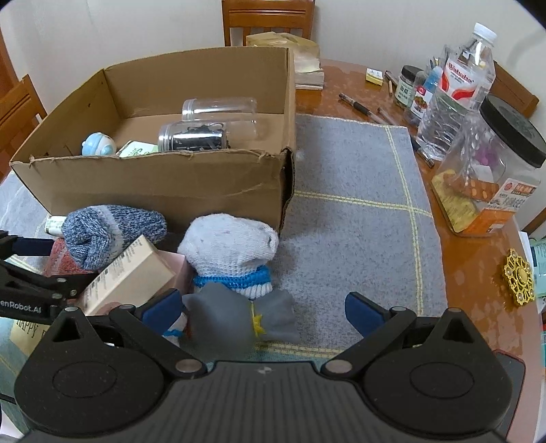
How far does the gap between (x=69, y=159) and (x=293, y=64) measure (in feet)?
0.718

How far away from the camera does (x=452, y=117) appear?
9.29 inches

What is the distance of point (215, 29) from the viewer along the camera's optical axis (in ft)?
2.802

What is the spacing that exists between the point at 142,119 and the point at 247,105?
0.191 m

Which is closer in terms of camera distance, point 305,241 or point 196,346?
point 196,346

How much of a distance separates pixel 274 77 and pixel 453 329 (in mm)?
323

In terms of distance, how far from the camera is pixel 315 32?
32.44 inches

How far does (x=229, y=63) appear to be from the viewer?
0.270 metres

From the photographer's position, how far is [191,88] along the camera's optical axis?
11.94 inches

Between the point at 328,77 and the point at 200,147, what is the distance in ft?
1.155

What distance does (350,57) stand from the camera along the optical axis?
2.928 feet

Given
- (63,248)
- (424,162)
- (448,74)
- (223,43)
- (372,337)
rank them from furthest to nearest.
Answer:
1. (223,43)
2. (424,162)
3. (448,74)
4. (63,248)
5. (372,337)

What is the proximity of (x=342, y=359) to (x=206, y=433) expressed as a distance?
40 mm

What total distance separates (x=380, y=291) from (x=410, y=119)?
1.029ft

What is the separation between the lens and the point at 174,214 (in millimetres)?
196

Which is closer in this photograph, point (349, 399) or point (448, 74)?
point (349, 399)

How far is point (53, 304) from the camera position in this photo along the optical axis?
0.120 m

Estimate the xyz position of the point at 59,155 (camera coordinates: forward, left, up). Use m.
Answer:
(0.233, 0.260, 0.099)

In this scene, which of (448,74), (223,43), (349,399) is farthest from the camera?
(223,43)

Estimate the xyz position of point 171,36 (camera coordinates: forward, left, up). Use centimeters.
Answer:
(87.8, 44.4, 94.4)

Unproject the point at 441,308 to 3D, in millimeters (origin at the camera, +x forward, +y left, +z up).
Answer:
(185, -161, -68)

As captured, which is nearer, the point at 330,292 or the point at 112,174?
the point at 112,174

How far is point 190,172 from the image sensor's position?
15.1cm
